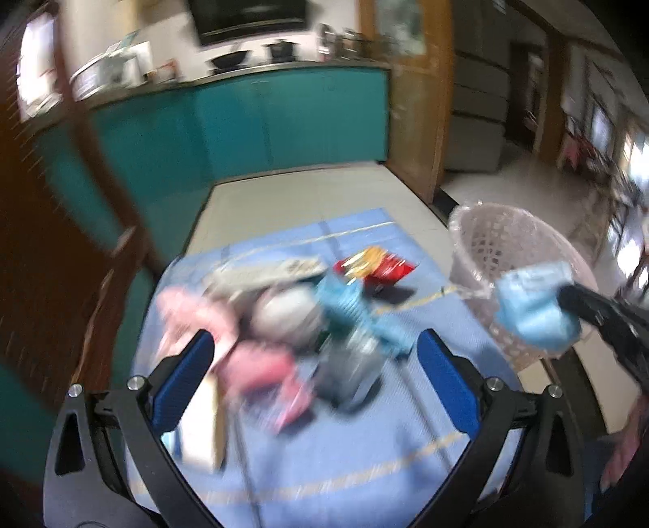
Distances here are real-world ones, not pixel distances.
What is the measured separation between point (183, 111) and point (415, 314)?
1405 mm

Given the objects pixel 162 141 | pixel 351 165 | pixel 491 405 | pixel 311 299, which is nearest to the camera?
pixel 491 405

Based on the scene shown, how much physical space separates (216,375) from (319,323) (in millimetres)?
116

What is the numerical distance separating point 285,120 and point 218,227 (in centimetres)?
86.0

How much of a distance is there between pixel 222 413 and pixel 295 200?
1.327 meters

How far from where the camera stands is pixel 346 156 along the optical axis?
5.590 ft

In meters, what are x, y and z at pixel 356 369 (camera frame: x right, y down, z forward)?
(0.032, 0.083, 0.178)

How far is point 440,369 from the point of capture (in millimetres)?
86

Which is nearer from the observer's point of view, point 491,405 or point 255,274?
point 491,405

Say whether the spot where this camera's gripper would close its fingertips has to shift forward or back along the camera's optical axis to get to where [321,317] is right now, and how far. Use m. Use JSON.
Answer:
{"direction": "forward", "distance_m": 0.116}

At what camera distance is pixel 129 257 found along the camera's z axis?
28.5cm

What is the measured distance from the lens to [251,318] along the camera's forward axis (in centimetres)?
24.5

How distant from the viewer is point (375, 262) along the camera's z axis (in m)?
0.289

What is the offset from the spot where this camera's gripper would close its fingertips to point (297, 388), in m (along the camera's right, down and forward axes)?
(-0.013, 0.064, 0.049)

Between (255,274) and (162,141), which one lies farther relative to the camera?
(162,141)

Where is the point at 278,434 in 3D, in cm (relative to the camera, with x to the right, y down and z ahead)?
(-3.5, 16.4, 19.7)

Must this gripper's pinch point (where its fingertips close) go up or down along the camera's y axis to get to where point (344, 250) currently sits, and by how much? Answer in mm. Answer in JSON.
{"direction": "up", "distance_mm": 53}

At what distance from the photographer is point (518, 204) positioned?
131.4 centimetres

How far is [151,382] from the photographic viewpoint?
65 millimetres

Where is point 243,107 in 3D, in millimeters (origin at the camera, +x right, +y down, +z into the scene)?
(-468, -1024, 1382)

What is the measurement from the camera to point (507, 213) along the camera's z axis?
33.8 centimetres

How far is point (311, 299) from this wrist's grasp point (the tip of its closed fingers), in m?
0.112

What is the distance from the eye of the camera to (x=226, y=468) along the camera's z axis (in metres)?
0.168

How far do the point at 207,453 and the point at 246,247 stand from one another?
32.5 centimetres

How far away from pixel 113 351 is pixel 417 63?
1.728 metres

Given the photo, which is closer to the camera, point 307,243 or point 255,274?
point 255,274

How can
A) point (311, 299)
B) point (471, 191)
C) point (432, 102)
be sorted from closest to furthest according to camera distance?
1. point (311, 299)
2. point (432, 102)
3. point (471, 191)
